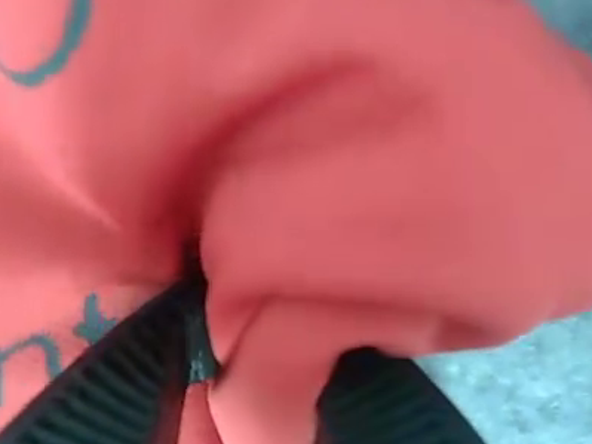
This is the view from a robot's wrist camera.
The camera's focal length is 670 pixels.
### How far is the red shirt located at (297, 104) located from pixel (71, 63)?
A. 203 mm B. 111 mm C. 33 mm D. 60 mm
C.

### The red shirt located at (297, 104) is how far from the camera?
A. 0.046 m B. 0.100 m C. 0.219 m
B.

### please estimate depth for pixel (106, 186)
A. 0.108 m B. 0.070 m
A.

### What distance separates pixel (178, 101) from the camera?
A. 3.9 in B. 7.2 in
A.

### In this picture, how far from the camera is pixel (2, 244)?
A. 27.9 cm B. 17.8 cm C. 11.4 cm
C.

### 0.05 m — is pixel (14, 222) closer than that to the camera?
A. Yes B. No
B.

